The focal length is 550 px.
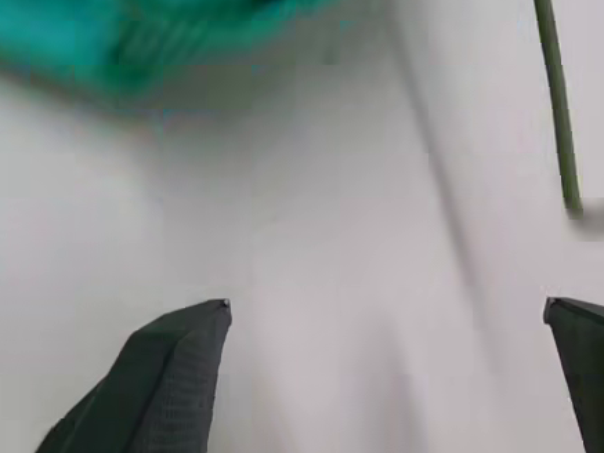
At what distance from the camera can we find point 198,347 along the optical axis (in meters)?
0.084

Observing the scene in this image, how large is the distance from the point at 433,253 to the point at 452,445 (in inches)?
2.64

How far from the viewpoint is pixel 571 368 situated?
0.091 meters

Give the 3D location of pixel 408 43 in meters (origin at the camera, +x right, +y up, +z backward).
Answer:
(0.039, 0.066, -0.200)

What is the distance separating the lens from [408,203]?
0.188m

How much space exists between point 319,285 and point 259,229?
0.026m

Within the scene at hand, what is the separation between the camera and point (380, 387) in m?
0.173

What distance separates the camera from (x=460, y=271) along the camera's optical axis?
19.3 centimetres

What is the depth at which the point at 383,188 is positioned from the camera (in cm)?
18.4

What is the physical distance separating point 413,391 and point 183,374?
121mm

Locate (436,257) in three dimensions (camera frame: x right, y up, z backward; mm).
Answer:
(47, -11, -189)

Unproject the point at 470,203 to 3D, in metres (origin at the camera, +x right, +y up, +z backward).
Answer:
(0.063, 0.008, -0.200)

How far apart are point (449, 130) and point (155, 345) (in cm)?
15.7

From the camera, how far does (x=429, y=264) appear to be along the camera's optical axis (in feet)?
0.616

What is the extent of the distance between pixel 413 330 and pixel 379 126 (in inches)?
2.78

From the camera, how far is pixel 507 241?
203mm

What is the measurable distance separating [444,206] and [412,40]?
6.2cm

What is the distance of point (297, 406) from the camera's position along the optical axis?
159 mm
